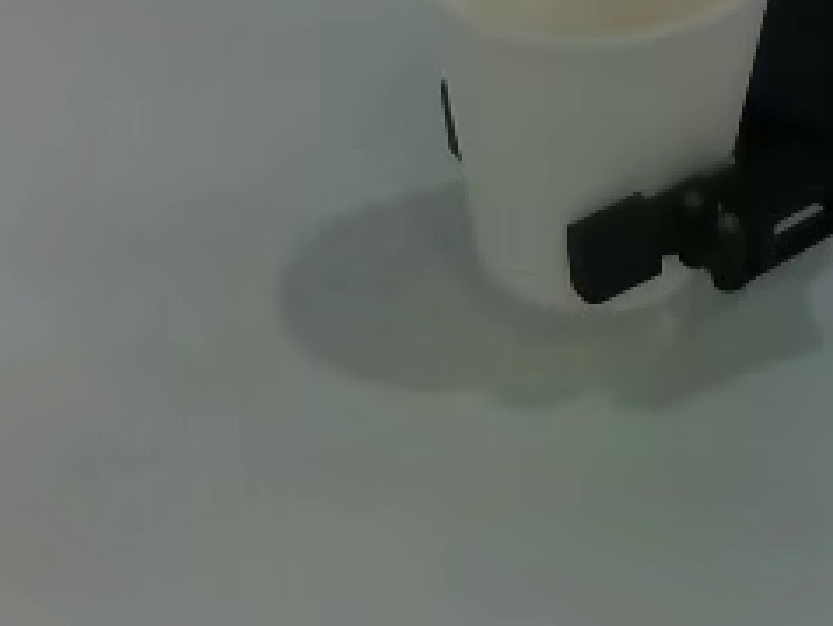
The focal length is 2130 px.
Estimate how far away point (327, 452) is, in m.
0.457
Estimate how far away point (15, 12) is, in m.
0.571
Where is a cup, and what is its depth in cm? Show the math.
Pixel: (596, 50)
Edges: (439, 25), (739, 108)
Size in the image = √((739 - 439)² + (108 - 25)²) = 311 px
Actual size ≈ 6.4 cm
Depth = focal length · actual size / size in the image = 2130 · 6.4 / 311 = 43.8 cm
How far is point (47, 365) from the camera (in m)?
0.470
